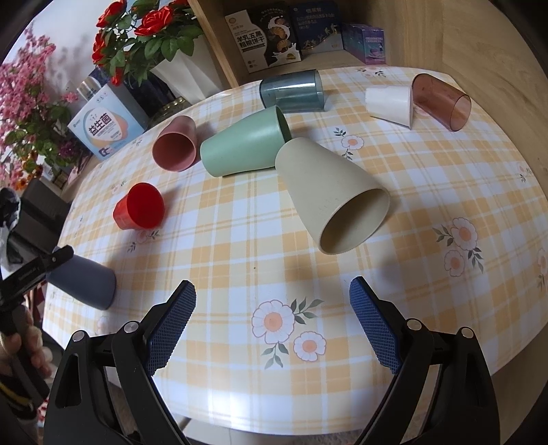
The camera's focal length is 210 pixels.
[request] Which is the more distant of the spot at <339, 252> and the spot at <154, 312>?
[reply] The spot at <339, 252>.
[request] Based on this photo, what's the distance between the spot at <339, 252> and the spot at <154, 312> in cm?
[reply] 15.4 centimeters.
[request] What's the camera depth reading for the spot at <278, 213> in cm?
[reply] 22.6 centimeters.
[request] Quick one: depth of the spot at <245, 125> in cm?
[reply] 21.5 centimeters.
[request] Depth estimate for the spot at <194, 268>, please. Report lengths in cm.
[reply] 22.2 centimeters.
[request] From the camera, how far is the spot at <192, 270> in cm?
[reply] 22.2 centimeters.
